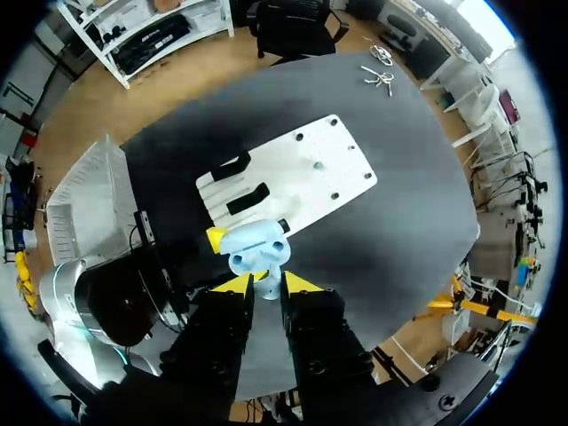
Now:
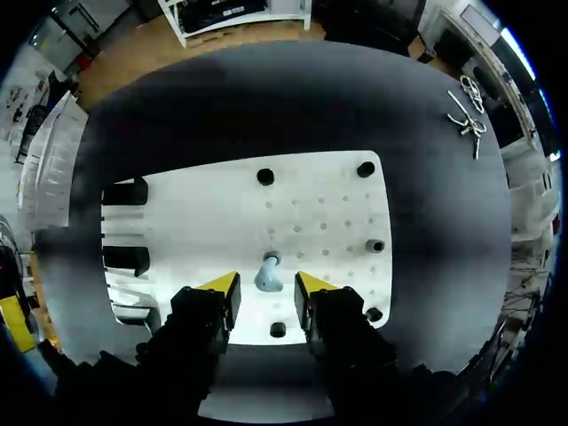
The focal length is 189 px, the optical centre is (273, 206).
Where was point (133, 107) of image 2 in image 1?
[187, 130]
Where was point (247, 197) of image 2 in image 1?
[295, 147]
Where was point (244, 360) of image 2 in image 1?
[328, 229]
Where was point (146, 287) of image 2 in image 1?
[261, 215]
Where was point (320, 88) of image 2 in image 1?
[299, 93]
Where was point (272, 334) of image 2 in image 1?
[334, 196]
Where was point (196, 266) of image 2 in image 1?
[287, 185]
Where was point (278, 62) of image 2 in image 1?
[271, 85]
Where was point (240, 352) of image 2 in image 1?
[324, 224]
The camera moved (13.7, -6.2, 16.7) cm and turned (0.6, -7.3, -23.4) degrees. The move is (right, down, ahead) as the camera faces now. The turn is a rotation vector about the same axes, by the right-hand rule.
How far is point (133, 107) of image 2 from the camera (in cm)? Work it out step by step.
Match in image 1: (187, 130)
Lens distortion: too large to triangulate
Depth ≈ 17.9 cm
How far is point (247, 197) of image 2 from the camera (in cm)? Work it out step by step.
Match in image 1: (295, 147)
Lens distortion: small
Without the rotation = (295, 147) rotated by (-0.6, 7.3, 23.4) degrees = (341, 166)
Parallax in x = 341 - 247 = 94 px
Pixels from centre = 341 - 273 = 68 px
Depth = (focal length · move right - pixels from centre · move ahead) / parallax = (189 · 13.7 - 68 · 16.7) / 94 = (2589.3 - 1135.6) / 94 = 1453.7 / 94 = 15.5 cm
